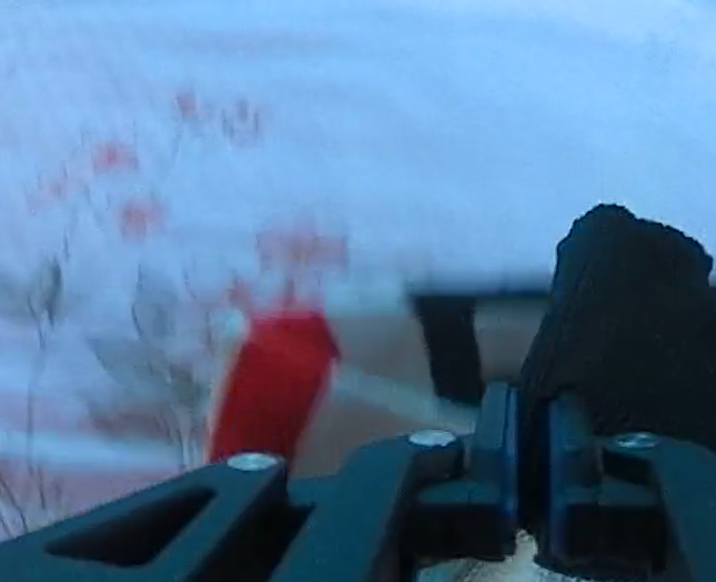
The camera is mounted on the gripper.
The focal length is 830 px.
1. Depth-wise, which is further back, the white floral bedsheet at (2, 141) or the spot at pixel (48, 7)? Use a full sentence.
Seen from the camera, of the white floral bedsheet at (2, 141) and the spot at pixel (48, 7) the further one is the spot at pixel (48, 7).
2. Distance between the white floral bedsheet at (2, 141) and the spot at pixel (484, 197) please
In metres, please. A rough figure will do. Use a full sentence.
The 3D distance between the white floral bedsheet at (2, 141) and the spot at pixel (484, 197) comes to 0.18 m.
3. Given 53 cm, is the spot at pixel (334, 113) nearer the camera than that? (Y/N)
Y.
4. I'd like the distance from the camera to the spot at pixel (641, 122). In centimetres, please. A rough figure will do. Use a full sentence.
The depth of the spot at pixel (641, 122) is 29 cm.
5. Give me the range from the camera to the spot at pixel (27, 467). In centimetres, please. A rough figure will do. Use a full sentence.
In this image, the depth of the spot at pixel (27, 467) is roughly 20 cm.
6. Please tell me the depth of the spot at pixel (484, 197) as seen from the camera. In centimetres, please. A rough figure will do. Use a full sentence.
The camera is separated from the spot at pixel (484, 197) by 26 cm.
